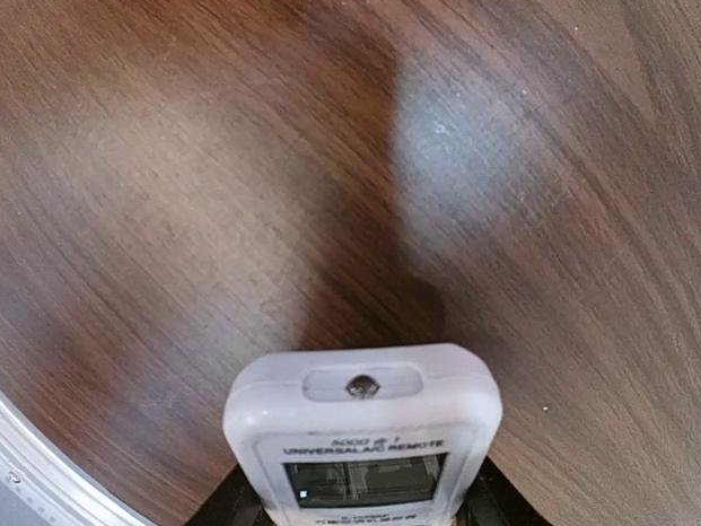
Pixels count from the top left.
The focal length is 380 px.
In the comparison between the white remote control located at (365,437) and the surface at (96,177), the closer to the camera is the white remote control located at (365,437).
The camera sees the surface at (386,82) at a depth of 77 mm.
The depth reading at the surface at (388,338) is 99 mm.
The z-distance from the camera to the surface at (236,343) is 104 mm.
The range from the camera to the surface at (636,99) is 71 mm.
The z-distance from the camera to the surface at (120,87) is 80 mm.
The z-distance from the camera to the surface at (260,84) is 79 mm.
